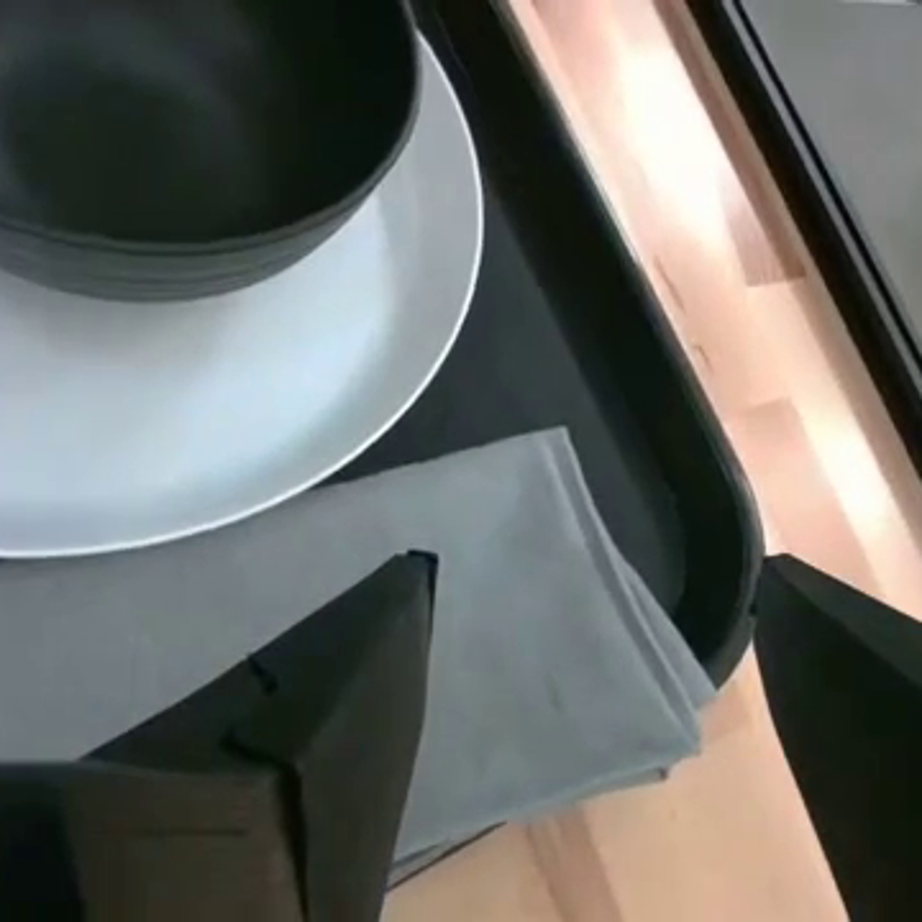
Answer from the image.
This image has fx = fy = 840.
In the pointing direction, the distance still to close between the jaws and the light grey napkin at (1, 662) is 2.9 inches.
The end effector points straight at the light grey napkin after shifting 5.5 inches left and 2.4 inches down.
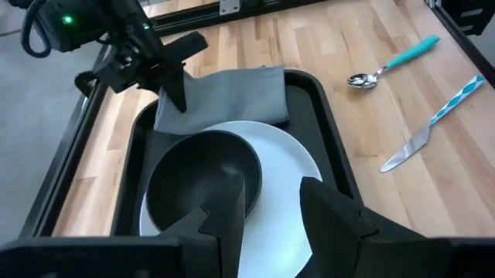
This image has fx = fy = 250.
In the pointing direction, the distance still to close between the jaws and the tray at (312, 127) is 11.7 inches.
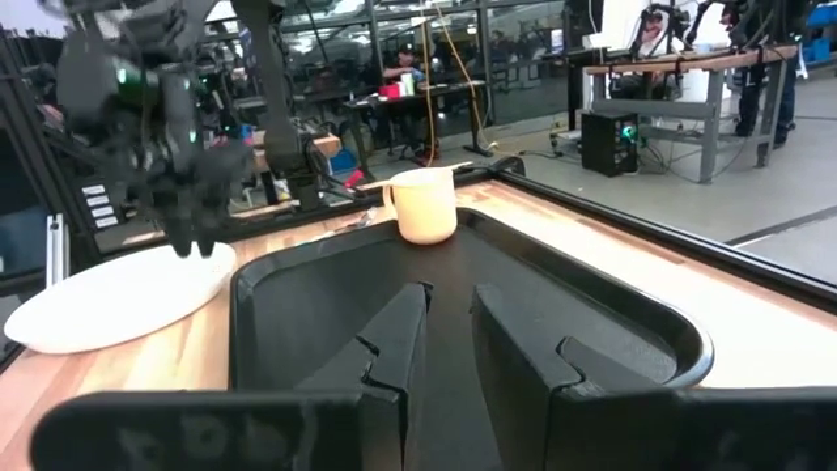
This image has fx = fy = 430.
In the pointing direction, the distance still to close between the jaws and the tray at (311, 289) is 14.4 inches.
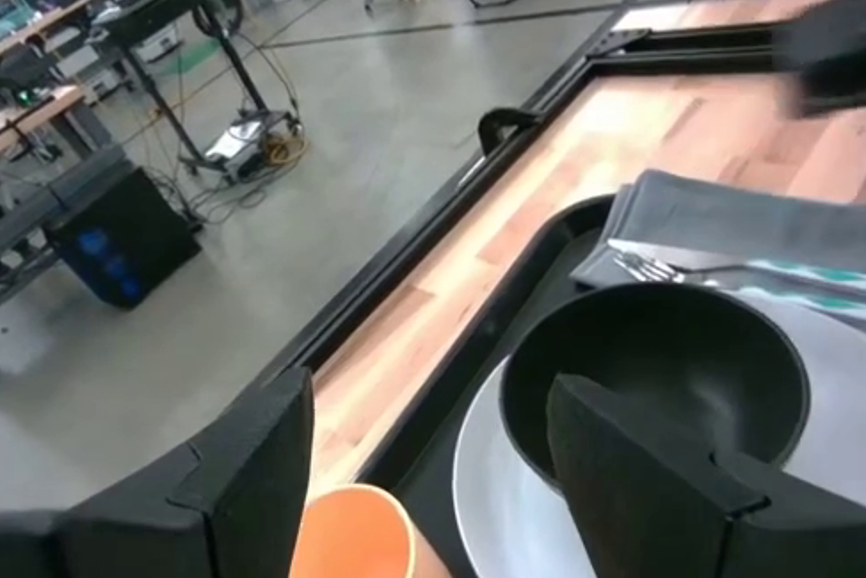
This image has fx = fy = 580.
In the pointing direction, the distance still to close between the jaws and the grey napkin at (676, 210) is 14.2 inches.
